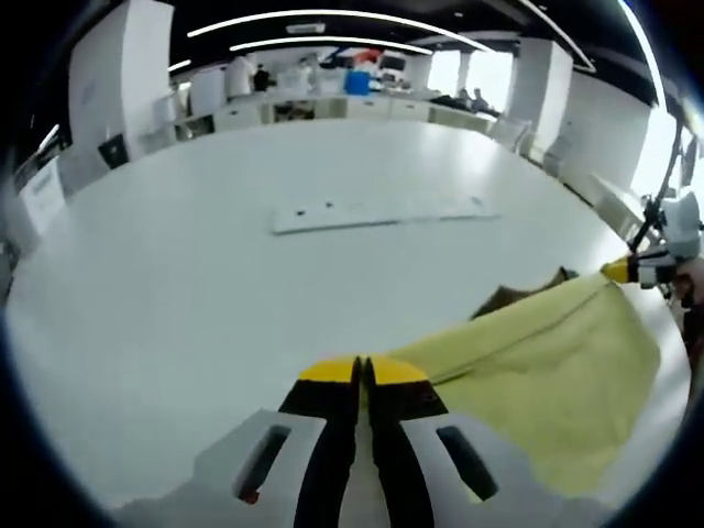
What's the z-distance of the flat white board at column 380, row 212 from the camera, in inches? approx. 9.6 inches
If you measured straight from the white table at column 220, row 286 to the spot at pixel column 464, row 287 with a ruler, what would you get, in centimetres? approx. 19.4 centimetres
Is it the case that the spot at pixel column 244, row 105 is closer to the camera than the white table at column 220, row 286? no
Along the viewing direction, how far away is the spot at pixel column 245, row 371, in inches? approx. 4.5 inches
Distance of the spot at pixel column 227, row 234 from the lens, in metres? approx. 0.204 metres
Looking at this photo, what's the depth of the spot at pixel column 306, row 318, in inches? approx. 5.8 inches
